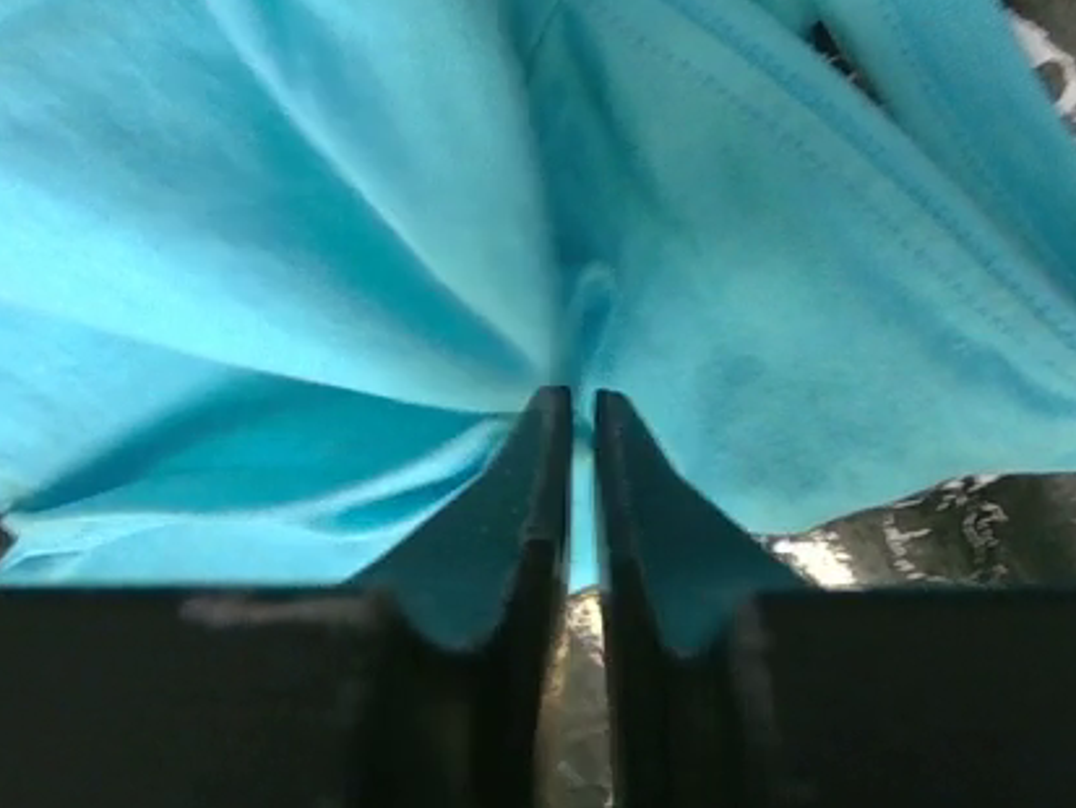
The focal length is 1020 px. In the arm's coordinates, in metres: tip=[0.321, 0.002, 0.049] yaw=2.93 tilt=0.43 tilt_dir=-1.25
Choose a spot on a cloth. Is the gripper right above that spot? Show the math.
Cloth: pixel (287, 63)
Going straight down, the gripper lands at: (607, 346)
Error right in the picture: about -0.043 m
Error up in the picture: about 0.047 m
Picture right, in the arm's axes = (cos(yaw), sin(yaw)) = (cos(2.93), sin(2.93)) = (-0.978, 0.210)
Picture up, in the arm's axes = (-sin(yaw), cos(yaw)) = (-0.210, -0.978)
Move = error right * picture right + error up * picture up = -0.043 * (-0.978, 0.210) + 0.047 * (-0.210, -0.978) = (0.032, -0.055) m
Goal = tip + move = (0.321, 0.002) + (0.032, -0.055) = (0.353, -0.053) m
Distance to move = sqrt(0.032^2 + (-0.055)^2) = 0.064 m
Lined up (within 0.02 m)? 0.064 >= 0.02, so no
